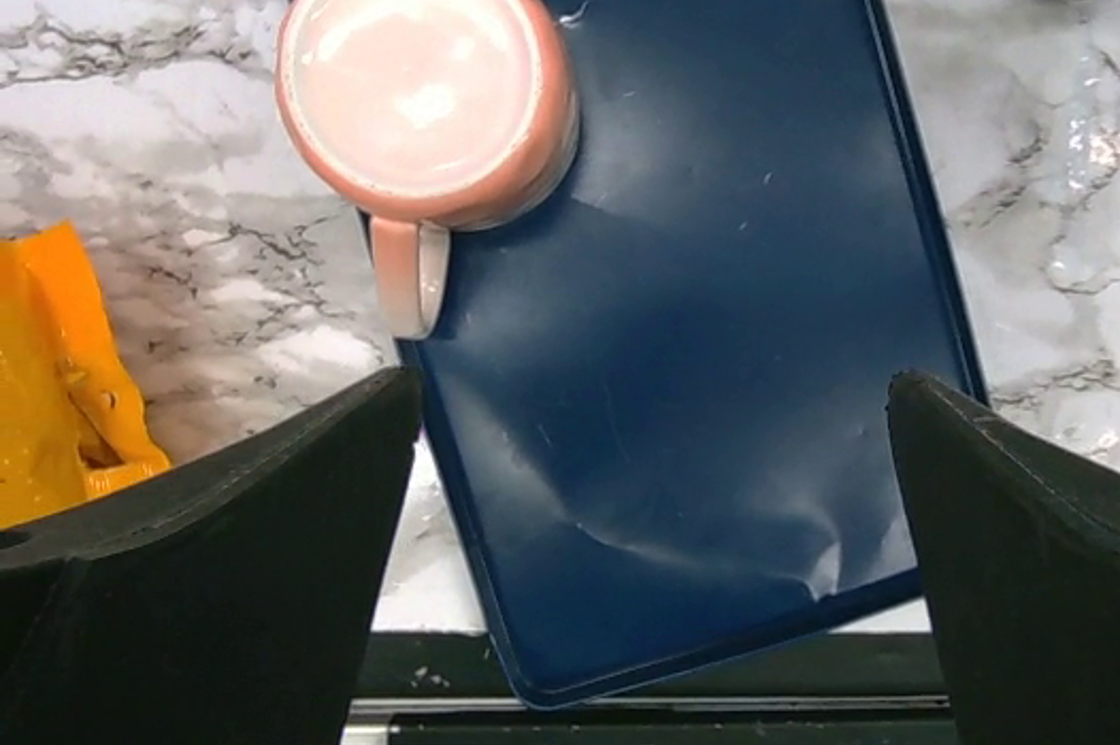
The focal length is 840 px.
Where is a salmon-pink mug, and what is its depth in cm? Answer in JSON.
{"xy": [422, 79], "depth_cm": 23.3}
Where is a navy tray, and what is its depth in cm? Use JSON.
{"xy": [661, 360], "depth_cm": 33.3}
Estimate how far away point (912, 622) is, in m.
0.350
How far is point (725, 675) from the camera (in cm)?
35.1
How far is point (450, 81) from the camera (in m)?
0.234
